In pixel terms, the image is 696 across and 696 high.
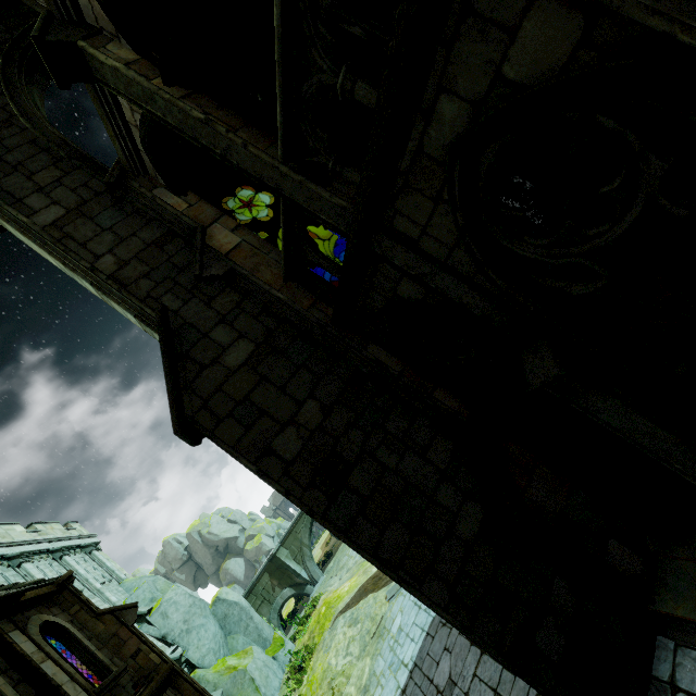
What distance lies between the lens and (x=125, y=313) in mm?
6488

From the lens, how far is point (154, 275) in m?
6.45

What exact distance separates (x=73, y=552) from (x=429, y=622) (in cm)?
2097

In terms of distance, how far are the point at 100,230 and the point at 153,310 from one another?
2.21 metres

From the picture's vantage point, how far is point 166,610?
60.8ft

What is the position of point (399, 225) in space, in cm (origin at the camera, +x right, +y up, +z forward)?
(59, 141, 401)

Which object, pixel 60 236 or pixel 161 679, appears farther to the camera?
pixel 161 679

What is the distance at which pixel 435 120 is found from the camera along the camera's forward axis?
2.96 meters

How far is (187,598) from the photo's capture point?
19.5m

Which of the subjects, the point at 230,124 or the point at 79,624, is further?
the point at 79,624

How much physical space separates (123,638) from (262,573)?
2436 cm

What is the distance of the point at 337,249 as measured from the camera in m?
43.3

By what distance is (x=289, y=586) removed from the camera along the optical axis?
29.6m

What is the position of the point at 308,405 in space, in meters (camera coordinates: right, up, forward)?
(-0.67, -0.96, 5.83)

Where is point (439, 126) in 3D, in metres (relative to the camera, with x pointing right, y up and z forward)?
(0.79, 1.89, 2.98)

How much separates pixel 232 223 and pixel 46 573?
68.2ft

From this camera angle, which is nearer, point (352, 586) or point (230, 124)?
point (230, 124)

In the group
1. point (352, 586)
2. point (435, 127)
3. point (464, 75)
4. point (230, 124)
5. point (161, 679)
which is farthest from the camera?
point (352, 586)

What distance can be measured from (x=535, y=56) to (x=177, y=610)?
83.0 feet

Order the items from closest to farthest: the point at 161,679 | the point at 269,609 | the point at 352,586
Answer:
1. the point at 161,679
2. the point at 352,586
3. the point at 269,609

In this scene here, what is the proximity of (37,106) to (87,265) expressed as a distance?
16.8ft

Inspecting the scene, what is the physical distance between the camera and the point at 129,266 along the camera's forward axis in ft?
21.1

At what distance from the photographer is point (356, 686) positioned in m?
12.6
